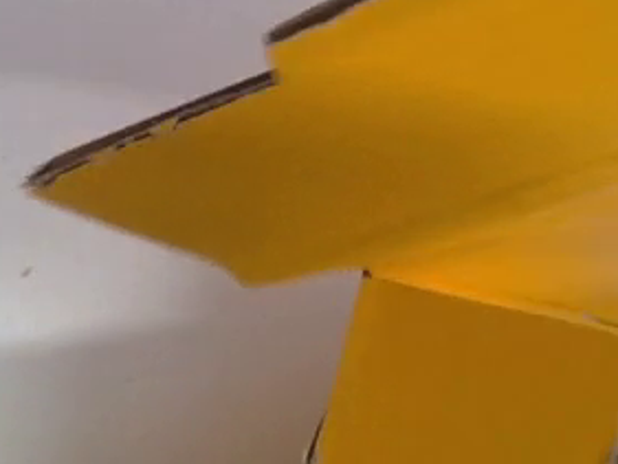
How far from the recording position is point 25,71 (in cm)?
16.8

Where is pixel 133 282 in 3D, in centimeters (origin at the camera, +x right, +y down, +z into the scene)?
(-3.8, 1.1, 18.4)

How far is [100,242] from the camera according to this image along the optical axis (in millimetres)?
179

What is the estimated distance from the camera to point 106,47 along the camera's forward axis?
0.601ft

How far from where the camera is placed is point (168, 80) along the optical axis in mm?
195

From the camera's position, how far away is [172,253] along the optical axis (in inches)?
7.57

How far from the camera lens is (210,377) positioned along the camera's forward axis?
0.197 metres

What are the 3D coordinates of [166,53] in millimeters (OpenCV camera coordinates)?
(-33, -41, 195)

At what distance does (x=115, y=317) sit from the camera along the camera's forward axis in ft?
0.591

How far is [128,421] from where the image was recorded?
18.1 cm

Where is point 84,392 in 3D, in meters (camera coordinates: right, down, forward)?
(-0.045, 0.032, 0.173)

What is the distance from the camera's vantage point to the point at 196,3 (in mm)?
203

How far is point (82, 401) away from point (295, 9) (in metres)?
0.116
